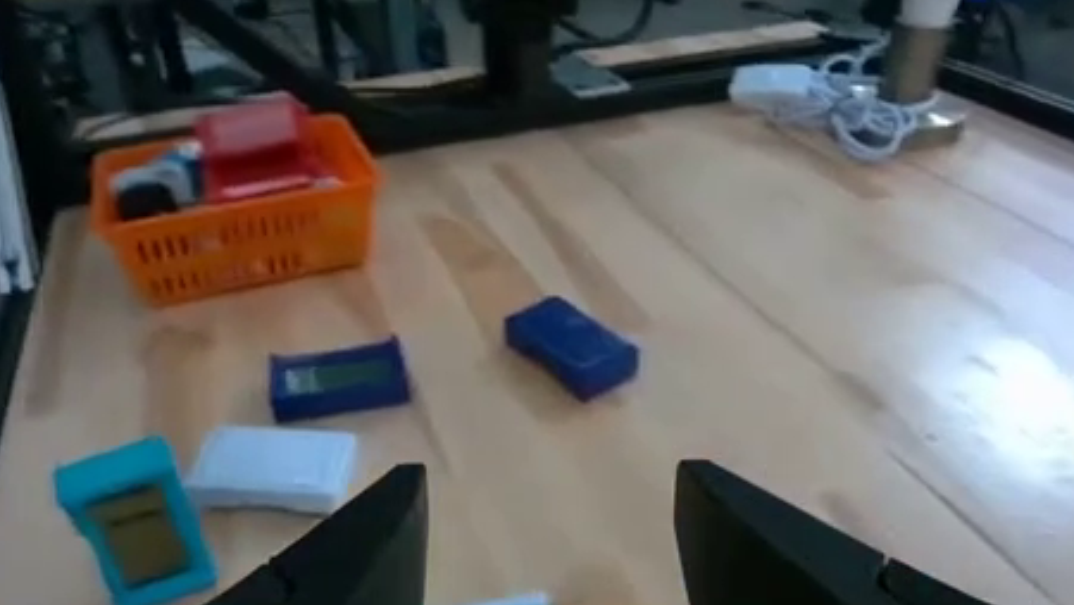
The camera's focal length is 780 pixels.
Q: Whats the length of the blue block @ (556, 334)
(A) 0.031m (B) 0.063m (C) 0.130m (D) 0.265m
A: (B) 0.063m
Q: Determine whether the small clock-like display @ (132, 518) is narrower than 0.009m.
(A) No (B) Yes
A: (A) No
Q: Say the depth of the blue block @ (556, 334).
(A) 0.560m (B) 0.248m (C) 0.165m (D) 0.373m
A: (D) 0.373m
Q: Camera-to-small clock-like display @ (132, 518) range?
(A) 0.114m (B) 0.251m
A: (B) 0.251m
